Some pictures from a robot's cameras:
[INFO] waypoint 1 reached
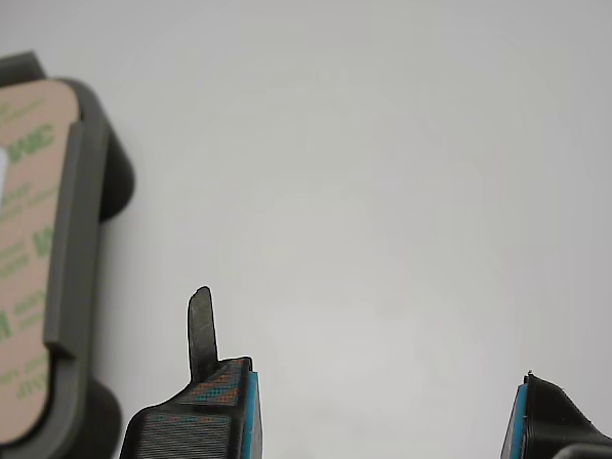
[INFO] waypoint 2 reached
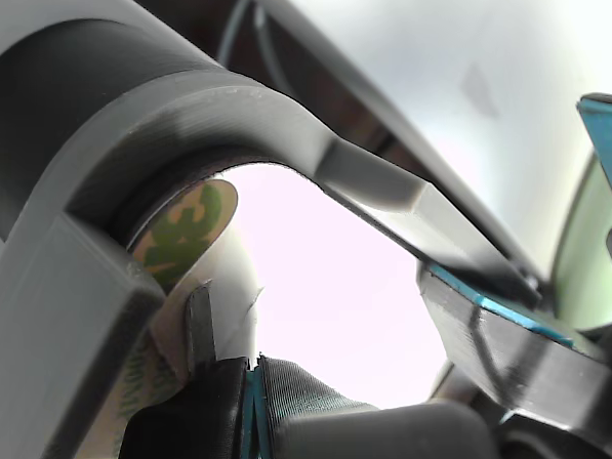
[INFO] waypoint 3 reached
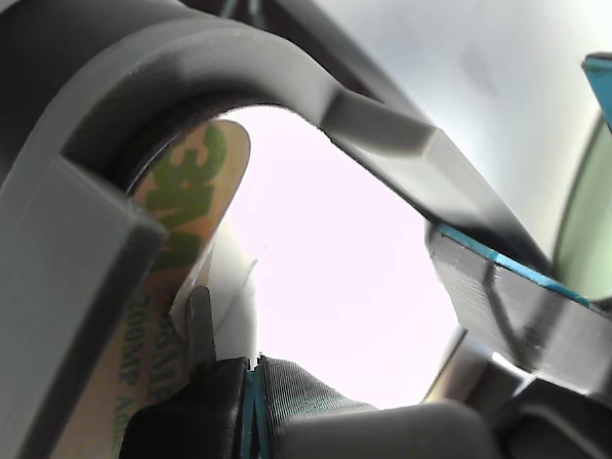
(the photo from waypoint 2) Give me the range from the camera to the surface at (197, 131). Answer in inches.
about 4.3 in

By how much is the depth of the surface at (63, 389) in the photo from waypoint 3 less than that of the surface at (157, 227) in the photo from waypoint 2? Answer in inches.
0.9 in

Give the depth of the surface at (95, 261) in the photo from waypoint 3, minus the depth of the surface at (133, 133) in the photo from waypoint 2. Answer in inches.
-0.8 in

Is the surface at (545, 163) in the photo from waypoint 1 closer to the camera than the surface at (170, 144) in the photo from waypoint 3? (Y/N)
N

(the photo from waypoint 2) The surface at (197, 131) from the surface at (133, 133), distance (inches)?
about 0.5 in

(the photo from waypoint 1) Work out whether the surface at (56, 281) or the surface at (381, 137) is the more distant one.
the surface at (381, 137)

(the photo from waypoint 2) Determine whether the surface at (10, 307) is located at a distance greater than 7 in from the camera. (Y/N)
N

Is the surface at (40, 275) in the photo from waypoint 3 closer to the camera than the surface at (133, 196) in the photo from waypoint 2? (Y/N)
Y

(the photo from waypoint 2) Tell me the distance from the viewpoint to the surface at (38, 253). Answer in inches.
about 3.8 in

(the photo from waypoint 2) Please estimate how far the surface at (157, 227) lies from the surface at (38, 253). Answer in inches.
about 0.7 in

